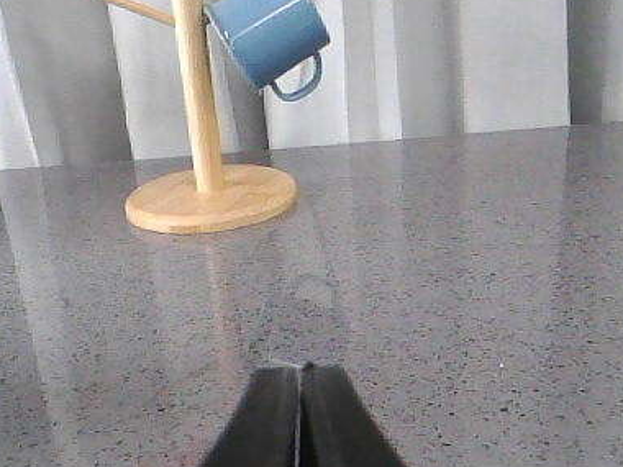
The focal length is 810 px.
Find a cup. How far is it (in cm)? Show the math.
Location: (269, 25)
Edges: (237, 62), (319, 14)
Span in the image = sqrt((319 - 237)^2 + (62 - 14)^2) = 95 px
True span ≈ 6.9 cm
Depth = focal length * true span / span in the image = 810 * 6.9 / 95 = 58.8 cm
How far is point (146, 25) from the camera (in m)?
0.728
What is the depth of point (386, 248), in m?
0.522
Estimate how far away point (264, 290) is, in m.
0.475
